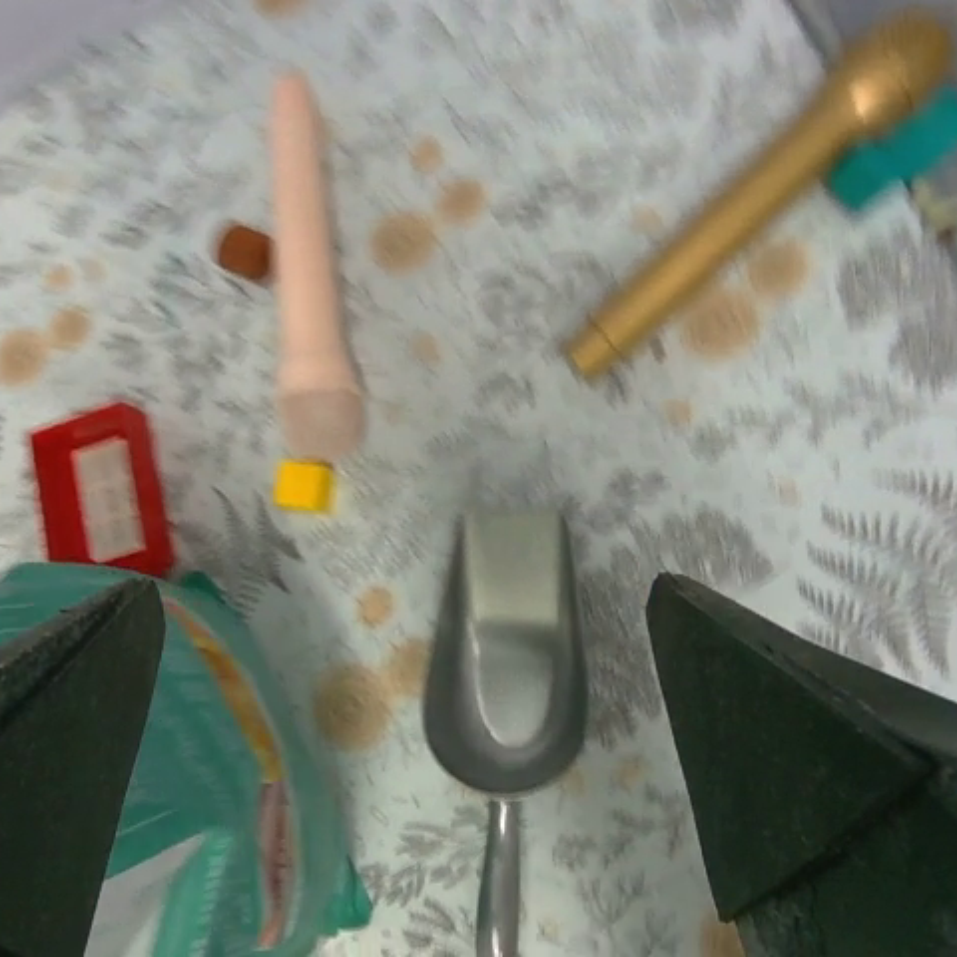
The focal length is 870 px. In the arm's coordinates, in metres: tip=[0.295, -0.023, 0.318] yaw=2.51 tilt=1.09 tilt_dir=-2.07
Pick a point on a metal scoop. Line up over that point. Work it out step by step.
Metal scoop: at (509, 682)
Going straight down, the gripper lands at: (562, 638)
Gap right in the picture ~ -0.025 m
Gap up in the picture ~ -0.021 m
Picture right, in the arm's axes = (cos(yaw), sin(yaw)) = (cos(2.51), sin(2.51)) = (-0.807, 0.590)
Picture up, in the arm's axes = (-sin(yaw), cos(yaw)) = (-0.590, -0.807)
Move = gap right * picture right + gap up * picture up = -0.025 * (-0.807, 0.590) + (-0.021) * (-0.590, -0.807) = (0.033, 0.002) m
Goal = tip + move = (0.295, -0.023) + (0.033, 0.002) = (0.328, -0.021) m
Length of the move = sqrt(0.033**2 + 0.002**2) = 0.033 m
Already lined up (within 0.02 m)? 0.033 >= 0.02, so no
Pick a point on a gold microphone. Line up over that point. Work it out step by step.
Gold microphone: at (884, 78)
Going straight down, the gripper lands at: (562, 638)
Gap right in the picture ~ 0.167 m
Gap up in the picture ~ 0.261 m
Picture right, in the arm's axes = (cos(yaw), sin(yaw)) = (cos(2.51), sin(2.51)) = (-0.807, 0.590)
Picture up, in the arm's axes = (-sin(yaw), cos(yaw)) = (-0.590, -0.807)
Move = gap right * picture right + gap up * picture up = 0.167 * (-0.807, 0.590) + 0.261 * (-0.590, -0.807) = (-0.289, -0.112) m
Goal = tip + move = (0.295, -0.023) + (-0.289, -0.112) = (0.006, -0.135) m
Length of the move = sqrt((-0.289)**2 + (-0.112)**2) = 0.310 m
Already lined up (within 0.02 m)? 0.310 >= 0.02, so no
